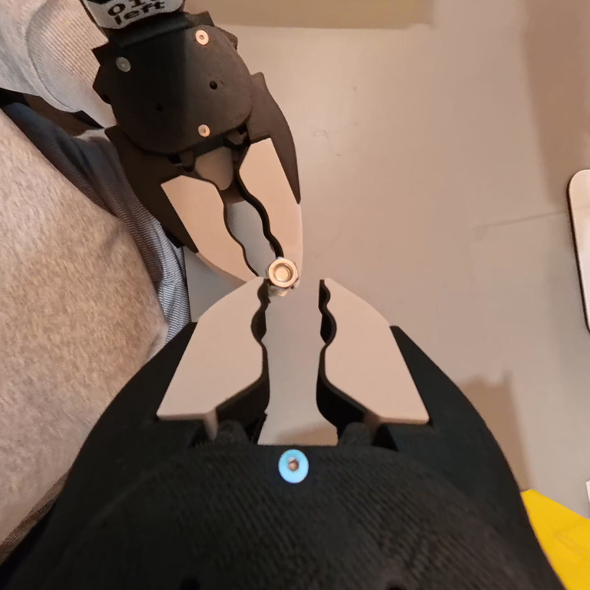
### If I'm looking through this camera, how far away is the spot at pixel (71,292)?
213 mm.

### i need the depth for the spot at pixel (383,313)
278 mm.

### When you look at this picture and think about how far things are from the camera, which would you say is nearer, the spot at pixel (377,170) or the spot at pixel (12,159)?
The spot at pixel (12,159).

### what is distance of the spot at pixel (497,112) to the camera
310 mm.

